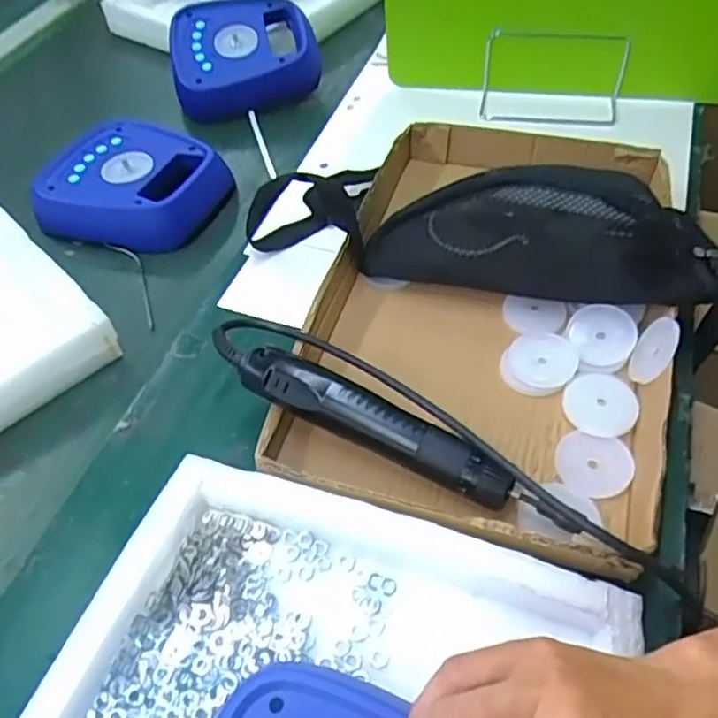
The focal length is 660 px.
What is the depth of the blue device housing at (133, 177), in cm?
66.9
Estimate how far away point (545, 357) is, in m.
0.51
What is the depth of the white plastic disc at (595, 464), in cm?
45.4
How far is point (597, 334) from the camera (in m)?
0.51
